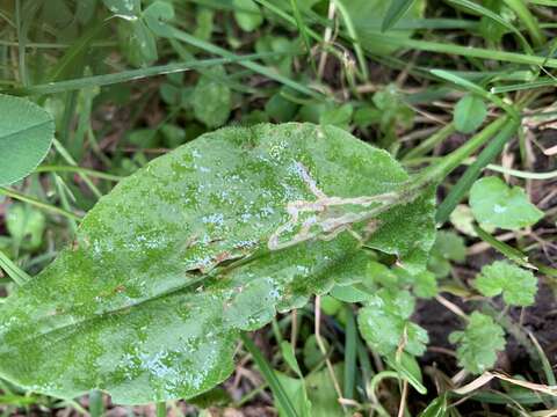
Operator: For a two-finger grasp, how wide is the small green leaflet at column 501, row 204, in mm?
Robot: 10 millimetres
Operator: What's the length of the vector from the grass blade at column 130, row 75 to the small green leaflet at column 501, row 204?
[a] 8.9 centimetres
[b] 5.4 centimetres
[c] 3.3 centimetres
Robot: a
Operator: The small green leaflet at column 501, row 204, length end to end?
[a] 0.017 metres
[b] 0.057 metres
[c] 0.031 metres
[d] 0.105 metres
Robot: a
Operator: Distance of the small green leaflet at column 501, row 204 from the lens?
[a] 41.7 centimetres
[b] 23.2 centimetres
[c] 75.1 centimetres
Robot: b
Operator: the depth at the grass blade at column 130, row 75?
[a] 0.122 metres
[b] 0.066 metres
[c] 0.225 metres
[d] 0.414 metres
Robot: c
